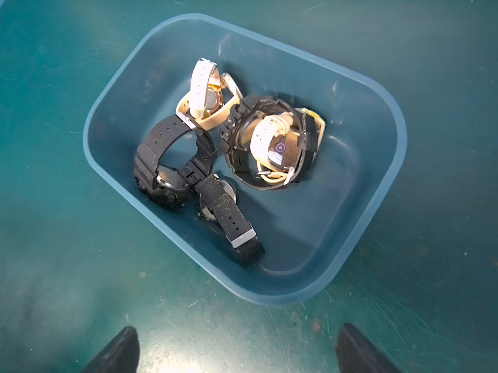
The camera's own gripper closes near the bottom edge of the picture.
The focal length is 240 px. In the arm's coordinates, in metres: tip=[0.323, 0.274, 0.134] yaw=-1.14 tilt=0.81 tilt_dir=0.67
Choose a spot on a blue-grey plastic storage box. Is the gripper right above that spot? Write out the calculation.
Blue-grey plastic storage box: pixel (305, 225)
Where the gripper would land: (271, 320)
Error right in the picture ≈ 0.033 m
Error up in the picture ≈ 0.075 m
Picture right, in the arm's axes = (cos(yaw), sin(yaw)) = (cos(-1.14), sin(-1.14)) = (0.418, -0.909)
Picture up, in the arm's axes = (-sin(yaw), cos(yaw)) = (0.909, 0.418)
Move = error right × picture right + error up × picture up = 0.033 × (0.418, -0.909) + 0.075 × (0.909, 0.418) = (0.082, 0.001) m
New position = tip + move = (0.323, 0.274) + (0.082, 0.001) = (0.405, 0.275) m
Length of the move = √(0.082² + 0.001²) = 0.082 m
Lined up (within 0.02 m)? 0.082 ≥ 0.02, so no
